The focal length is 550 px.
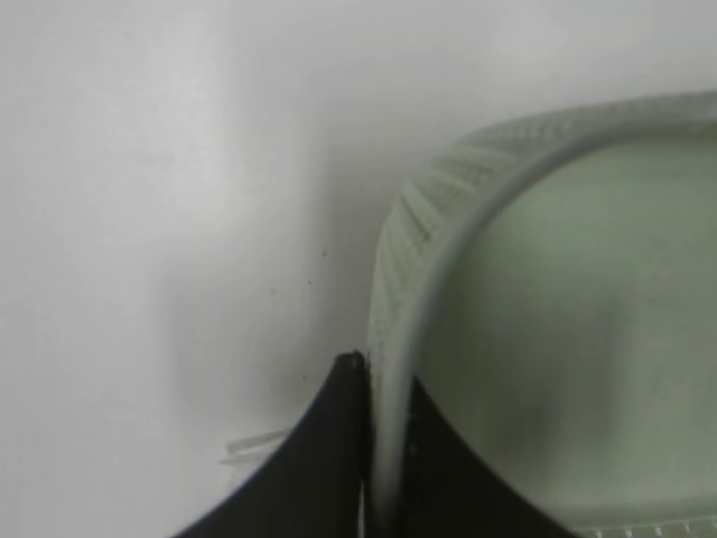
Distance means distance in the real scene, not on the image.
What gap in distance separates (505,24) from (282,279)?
0.112 meters

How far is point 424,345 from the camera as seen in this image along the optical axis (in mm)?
160

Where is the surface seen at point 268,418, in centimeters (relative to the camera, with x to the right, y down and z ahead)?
(-3.4, 5.9, 19.9)

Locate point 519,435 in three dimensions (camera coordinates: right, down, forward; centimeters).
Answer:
(4.9, 5.6, 17.1)

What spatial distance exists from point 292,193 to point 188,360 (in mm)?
69

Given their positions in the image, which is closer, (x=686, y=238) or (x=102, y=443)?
(x=686, y=238)

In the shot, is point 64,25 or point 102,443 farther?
point 102,443

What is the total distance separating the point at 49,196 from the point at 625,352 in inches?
7.34

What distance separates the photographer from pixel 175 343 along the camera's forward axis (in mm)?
190

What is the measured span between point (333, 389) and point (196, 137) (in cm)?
10.9

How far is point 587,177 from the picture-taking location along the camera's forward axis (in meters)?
0.159

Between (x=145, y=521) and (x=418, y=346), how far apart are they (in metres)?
0.126

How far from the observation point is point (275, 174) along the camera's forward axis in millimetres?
181

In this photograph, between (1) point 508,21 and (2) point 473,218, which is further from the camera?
(1) point 508,21

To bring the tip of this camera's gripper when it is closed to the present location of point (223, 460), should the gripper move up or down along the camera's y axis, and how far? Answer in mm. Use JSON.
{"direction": "down", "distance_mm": 42}

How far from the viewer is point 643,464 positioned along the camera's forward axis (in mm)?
182

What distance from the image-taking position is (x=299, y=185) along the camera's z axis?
7.21 inches

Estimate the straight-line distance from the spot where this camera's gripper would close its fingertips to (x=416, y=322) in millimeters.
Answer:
43

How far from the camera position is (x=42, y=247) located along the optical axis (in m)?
0.178

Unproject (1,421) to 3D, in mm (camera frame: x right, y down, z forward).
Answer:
(-122, 57, 188)

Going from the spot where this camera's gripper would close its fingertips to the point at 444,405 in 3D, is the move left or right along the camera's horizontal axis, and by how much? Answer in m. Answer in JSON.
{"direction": "right", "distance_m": 0.022}

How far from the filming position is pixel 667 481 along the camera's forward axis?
0.608 ft

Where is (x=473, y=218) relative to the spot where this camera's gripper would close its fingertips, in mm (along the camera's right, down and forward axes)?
(30, -43, 37)

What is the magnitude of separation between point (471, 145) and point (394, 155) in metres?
0.025

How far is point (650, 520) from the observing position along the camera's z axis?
0.615ft
